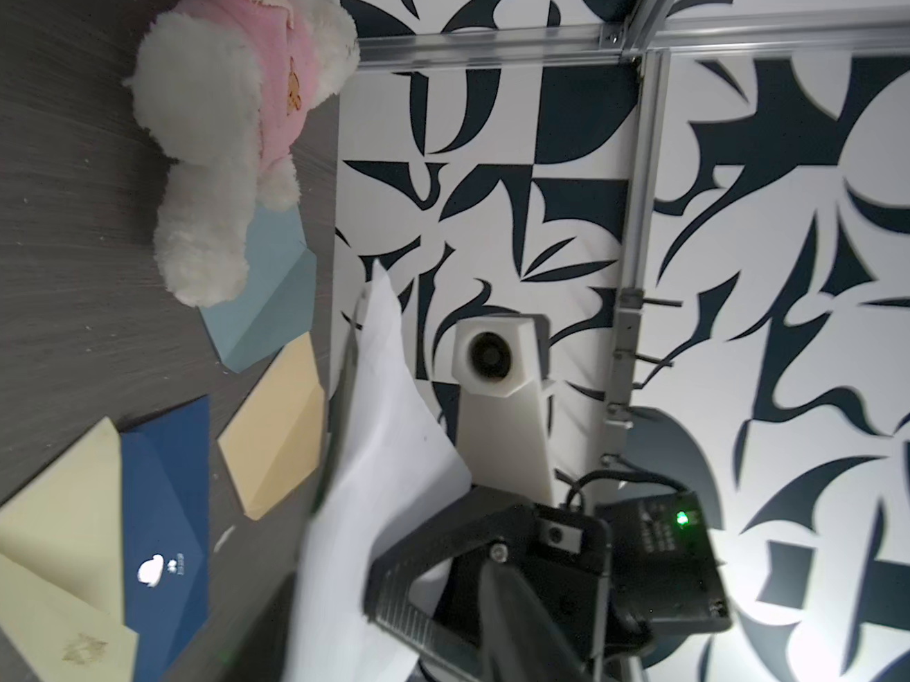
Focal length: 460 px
Q: What move in the plane perpendicular to the gripper's axis makes the tool tip face the white plush toy at pixel (250, 52) head-on? Answer in a sentence.
A: The horizontal and vertical correction to target the white plush toy at pixel (250, 52) is 7.6 cm left and 10.2 cm up.
Q: The white plush toy at pixel (250, 52) — how far ahead of the fingertips along the approach axis? Answer in a sentence.
A: The forward distance from the fingertips along the tool axis to the white plush toy at pixel (250, 52) is 22.1 cm.
